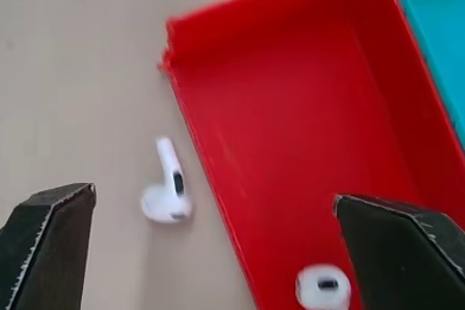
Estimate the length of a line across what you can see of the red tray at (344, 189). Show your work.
Actual span ≈ 7.7 cm
Endpoints: (230, 234), (458, 146)
Apparent span = sqrt((458 - 230)^2 + (234 - 146)^2) = 244 px
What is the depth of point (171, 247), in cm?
16.3
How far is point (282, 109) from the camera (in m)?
0.166
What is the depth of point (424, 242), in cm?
7.2
